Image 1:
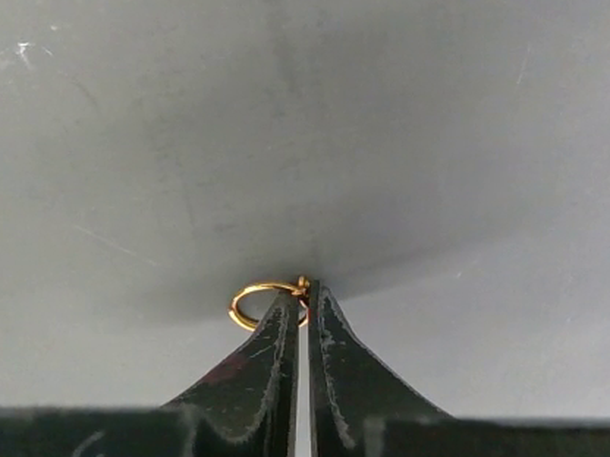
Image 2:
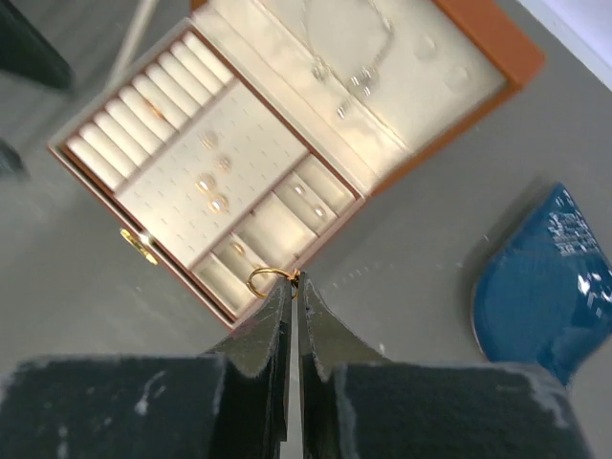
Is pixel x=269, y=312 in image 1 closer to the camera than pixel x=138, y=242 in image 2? yes
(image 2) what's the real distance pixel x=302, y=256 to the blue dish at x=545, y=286 26.9 centimetres
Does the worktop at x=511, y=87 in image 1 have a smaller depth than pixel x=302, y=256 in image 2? yes
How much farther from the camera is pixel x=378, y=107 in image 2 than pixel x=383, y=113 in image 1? 15.6 centimetres
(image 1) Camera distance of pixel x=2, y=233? 12.5 centimetres
